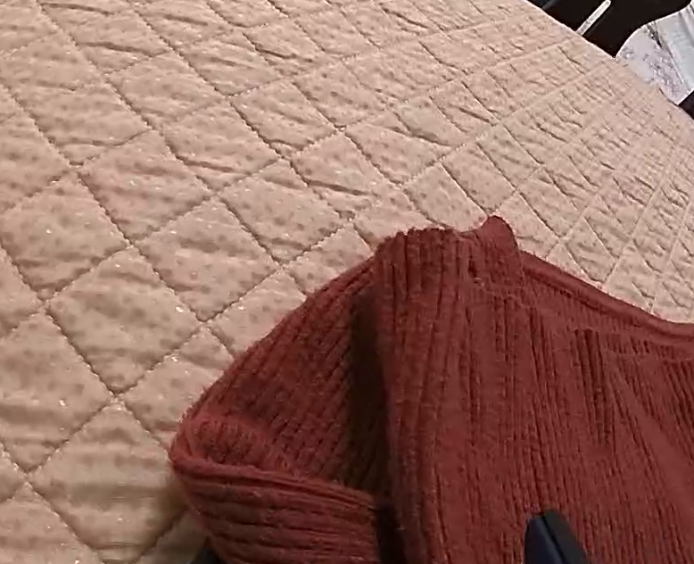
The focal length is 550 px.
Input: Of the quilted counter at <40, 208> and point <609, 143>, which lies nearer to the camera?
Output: quilted counter at <40, 208>
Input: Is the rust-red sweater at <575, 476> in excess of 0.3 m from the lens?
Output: no
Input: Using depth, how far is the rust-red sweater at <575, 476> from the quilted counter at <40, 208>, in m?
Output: 0.170
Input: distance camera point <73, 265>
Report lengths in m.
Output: 0.126
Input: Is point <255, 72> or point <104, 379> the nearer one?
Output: point <104, 379>
